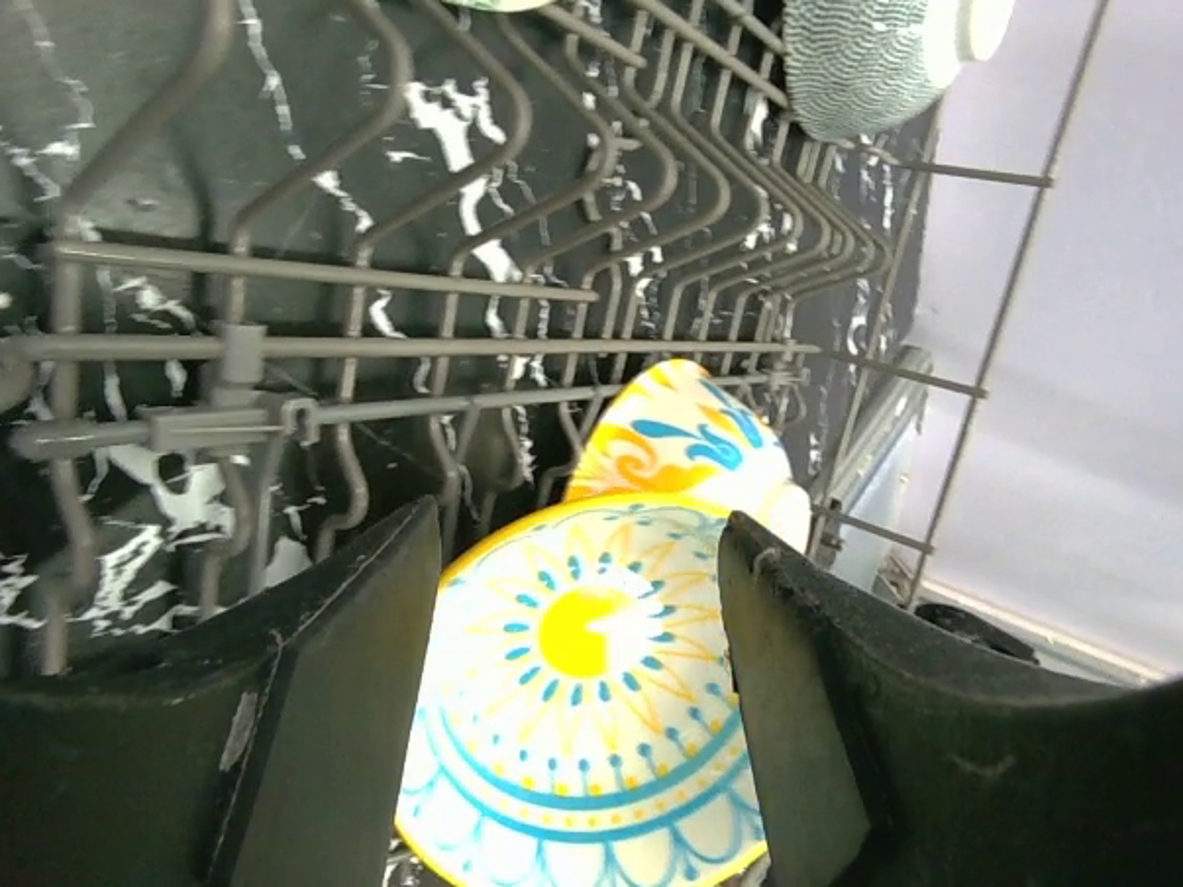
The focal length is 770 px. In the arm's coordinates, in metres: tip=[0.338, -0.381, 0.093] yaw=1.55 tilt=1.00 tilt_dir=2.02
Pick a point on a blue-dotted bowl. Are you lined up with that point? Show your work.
Blue-dotted bowl: at (883, 24)
Where the gripper would land if lowered straight down: (357, 426)
Offset right in the picture ≈ 0.210 m
Offset up in the picture ≈ 0.086 m
Picture right, in the arm's axes = (cos(yaw), sin(yaw)) = (cos(1.55), sin(1.55)) = (0.021, 1.000)
Picture up, in the arm's axes = (-sin(yaw), cos(yaw)) = (-1.000, 0.021)
Move = offset right × picture right + offset up × picture up = 0.210 × (0.021, 1.000) + 0.086 × (-1.000, 0.021) = (-0.082, 0.212) m
New position = tip + move = (0.338, -0.381) + (-0.082, 0.212) = (0.256, -0.169) m
Distance to move = √((-0.082)² + 0.212²) = 0.227 m
Lined up (within 0.02 m)? 0.227 ≥ 0.02, so no
